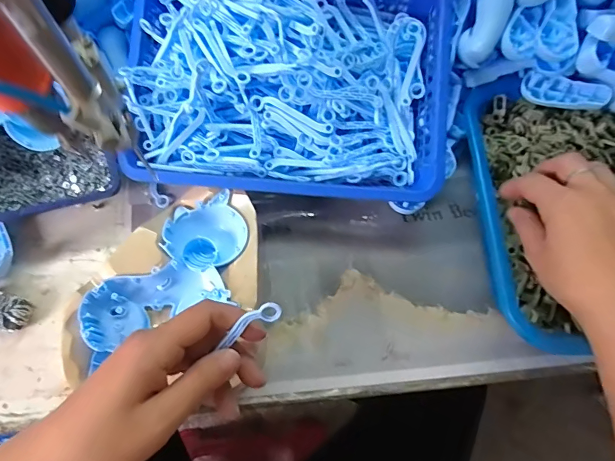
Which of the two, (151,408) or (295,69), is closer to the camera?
(151,408)

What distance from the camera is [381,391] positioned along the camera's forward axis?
36.0cm

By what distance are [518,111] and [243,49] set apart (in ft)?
0.897

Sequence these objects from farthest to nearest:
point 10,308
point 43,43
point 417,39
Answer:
point 417,39
point 10,308
point 43,43

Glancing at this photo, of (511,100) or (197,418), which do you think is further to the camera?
(197,418)

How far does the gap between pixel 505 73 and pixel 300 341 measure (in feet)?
1.052

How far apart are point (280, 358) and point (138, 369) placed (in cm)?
16.8

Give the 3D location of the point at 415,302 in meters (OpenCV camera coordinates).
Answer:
(0.101, 0.069, 0.390)

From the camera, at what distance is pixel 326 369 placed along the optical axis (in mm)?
361

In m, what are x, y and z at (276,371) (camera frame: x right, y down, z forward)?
(-0.029, 0.128, 0.359)

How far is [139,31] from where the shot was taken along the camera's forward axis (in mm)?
372

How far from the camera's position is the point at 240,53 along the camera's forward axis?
1.168 ft

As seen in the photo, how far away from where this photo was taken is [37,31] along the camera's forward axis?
0.132 m

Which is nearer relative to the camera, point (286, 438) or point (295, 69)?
point (295, 69)

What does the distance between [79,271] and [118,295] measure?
0.079 meters

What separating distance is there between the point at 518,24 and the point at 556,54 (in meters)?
0.042

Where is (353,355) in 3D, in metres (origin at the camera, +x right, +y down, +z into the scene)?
(0.041, 0.114, 0.368)

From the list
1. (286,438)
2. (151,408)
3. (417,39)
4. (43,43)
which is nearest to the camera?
(43,43)

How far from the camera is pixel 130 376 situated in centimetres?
21.0

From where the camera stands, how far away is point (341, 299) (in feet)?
1.258

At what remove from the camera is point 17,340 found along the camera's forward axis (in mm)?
344

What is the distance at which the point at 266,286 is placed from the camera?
38.3 centimetres

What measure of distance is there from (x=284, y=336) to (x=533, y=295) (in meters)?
0.213
